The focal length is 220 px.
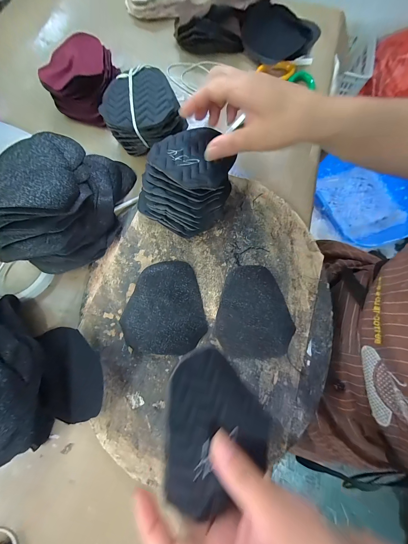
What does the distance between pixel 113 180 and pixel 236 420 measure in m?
0.306

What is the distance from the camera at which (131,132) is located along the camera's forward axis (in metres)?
0.272

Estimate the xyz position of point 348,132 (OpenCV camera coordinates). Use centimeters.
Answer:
(14.0, -13.6, 21.4)

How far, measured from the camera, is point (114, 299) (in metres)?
0.255

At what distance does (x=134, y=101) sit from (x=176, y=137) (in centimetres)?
7.8

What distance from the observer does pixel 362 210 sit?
1.122 meters

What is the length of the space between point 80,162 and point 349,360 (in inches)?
15.88

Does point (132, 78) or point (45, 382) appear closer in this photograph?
point (45, 382)

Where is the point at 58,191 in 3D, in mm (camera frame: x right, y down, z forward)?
(-145, -80, 220)

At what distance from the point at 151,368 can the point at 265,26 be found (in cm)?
55.5

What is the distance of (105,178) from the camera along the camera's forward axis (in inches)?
11.18

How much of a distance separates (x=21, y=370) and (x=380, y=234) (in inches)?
52.07

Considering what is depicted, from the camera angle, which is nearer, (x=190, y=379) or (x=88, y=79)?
(x=190, y=379)

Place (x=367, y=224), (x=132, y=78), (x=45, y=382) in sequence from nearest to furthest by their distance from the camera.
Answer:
1. (x=45, y=382)
2. (x=132, y=78)
3. (x=367, y=224)

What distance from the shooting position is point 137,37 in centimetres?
38.0

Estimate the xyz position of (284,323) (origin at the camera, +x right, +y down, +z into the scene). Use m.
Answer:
(0.093, 0.060, 0.257)

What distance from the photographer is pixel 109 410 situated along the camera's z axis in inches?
8.84

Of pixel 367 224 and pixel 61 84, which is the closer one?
pixel 61 84

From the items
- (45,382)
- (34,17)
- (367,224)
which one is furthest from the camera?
(367,224)

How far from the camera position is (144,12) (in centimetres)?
38.0

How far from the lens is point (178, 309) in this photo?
25.1 cm

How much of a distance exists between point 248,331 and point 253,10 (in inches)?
20.16

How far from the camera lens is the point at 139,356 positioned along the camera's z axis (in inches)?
9.51
